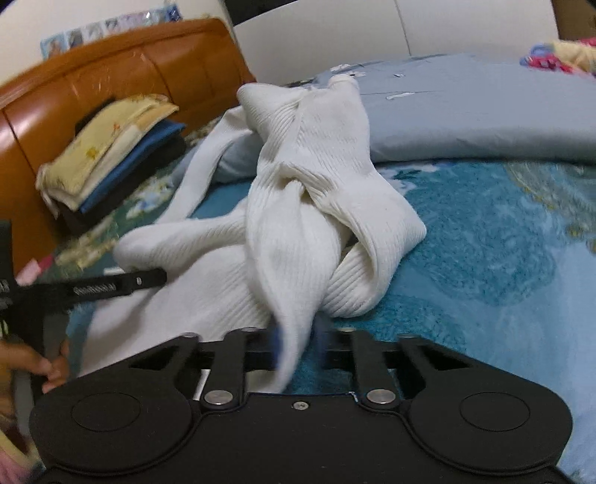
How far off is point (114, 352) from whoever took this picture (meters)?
About 0.195 m

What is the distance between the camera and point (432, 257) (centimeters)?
About 18.6 cm

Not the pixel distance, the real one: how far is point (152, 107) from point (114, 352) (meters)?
About 0.715 m

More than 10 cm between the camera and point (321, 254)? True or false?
True

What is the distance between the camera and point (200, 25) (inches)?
About 41.6 in

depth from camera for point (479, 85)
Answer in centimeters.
About 38.5 cm

